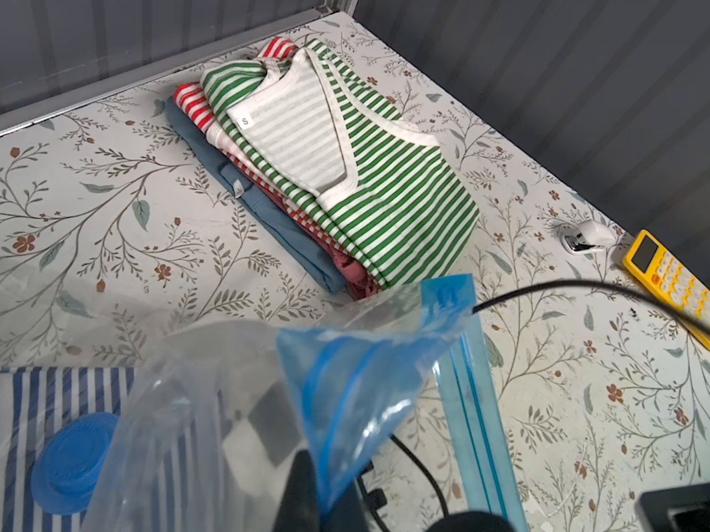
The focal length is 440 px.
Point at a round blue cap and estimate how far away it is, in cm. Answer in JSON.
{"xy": [65, 467], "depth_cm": 25.4}
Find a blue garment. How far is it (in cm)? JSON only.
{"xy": [276, 222], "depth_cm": 40.9}
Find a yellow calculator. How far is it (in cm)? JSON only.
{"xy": [651, 265], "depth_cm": 54.0}
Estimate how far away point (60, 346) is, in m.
0.307
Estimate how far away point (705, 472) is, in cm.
40.8
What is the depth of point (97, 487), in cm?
25.5
